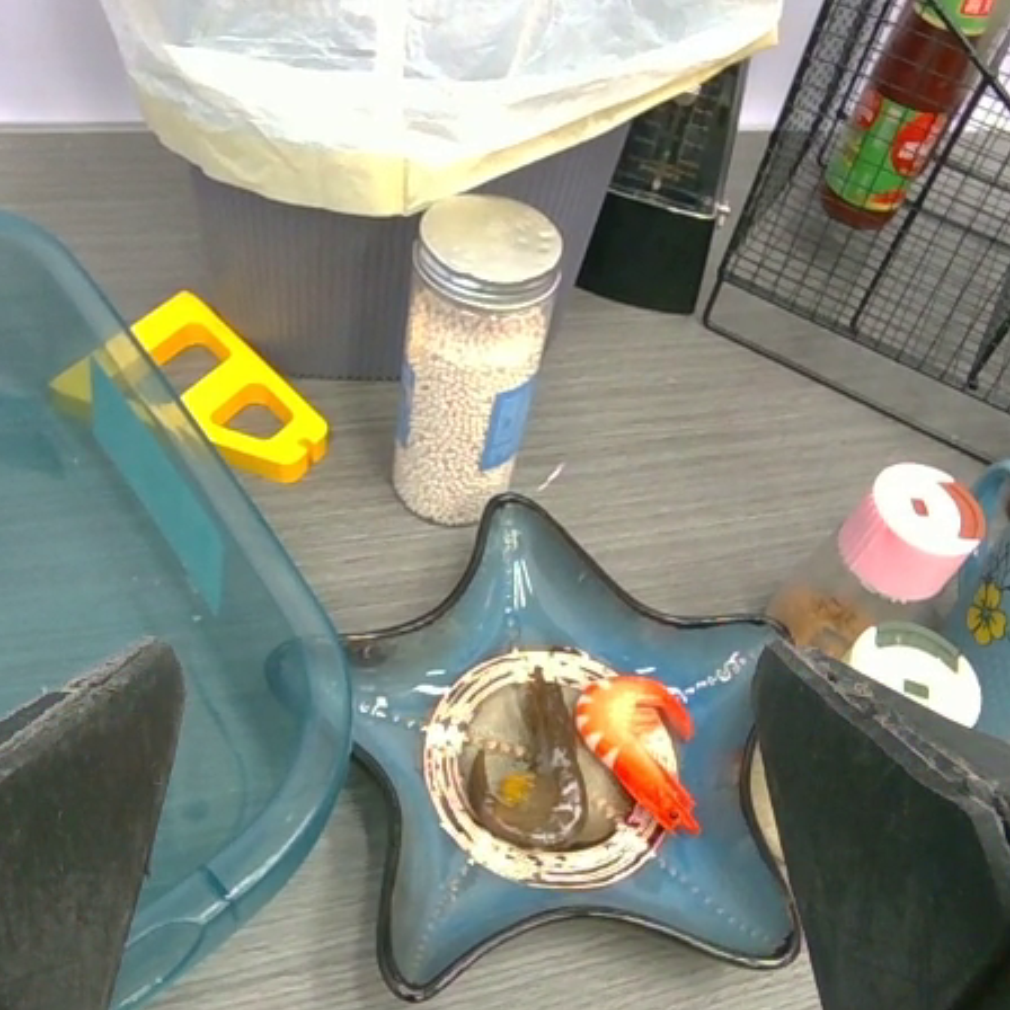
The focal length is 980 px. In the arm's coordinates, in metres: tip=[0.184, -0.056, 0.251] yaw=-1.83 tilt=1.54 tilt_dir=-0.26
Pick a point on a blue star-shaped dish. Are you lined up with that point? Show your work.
Blue star-shaped dish: pixel (537, 614)
Spot straight below the gripper: (389, 993)
Gap right in the picture ≈ 0.056 m
Gap up in the picture ≈ 0.164 m
Picture right, in the arm's axes = (cos(yaw), sin(yaw)) = (cos(-1.83), sin(-1.83)) = (-0.256, -0.967)
Picture up, in the arm's axes = (-sin(yaw), cos(yaw)) = (0.967, -0.256)
Move = gap right × picture right + gap up × picture up = 0.056 × (-0.256, -0.967) + 0.164 × (0.967, -0.256) = (0.144, -0.096) m
Goal = tip + move = (0.184, -0.056) + (0.144, -0.096) = (0.328, -0.152) m
Length of the move = √(0.144² + (-0.096)²) = 0.173 m
Lined up (within 0.02 m)? 0.173 ≥ 0.02, so no
